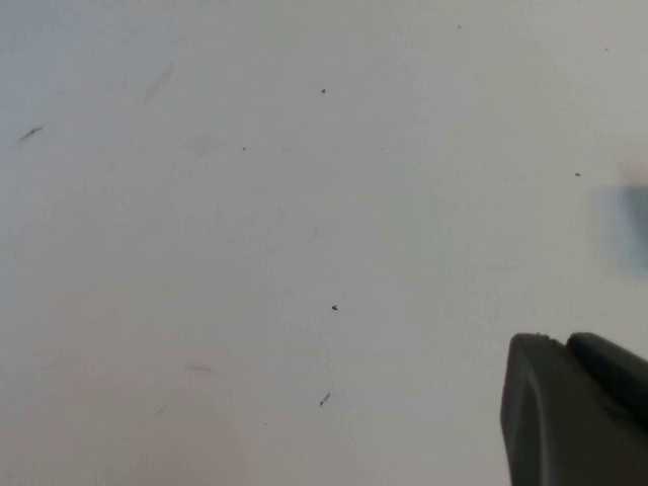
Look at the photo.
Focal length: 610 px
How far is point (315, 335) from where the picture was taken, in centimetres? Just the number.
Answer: 28.6
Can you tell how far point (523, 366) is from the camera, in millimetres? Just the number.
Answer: 97
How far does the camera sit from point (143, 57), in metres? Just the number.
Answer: 0.506
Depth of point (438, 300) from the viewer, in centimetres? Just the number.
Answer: 29.4
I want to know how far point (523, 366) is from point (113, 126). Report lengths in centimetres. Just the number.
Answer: 39.8
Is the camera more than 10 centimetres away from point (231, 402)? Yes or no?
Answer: Yes
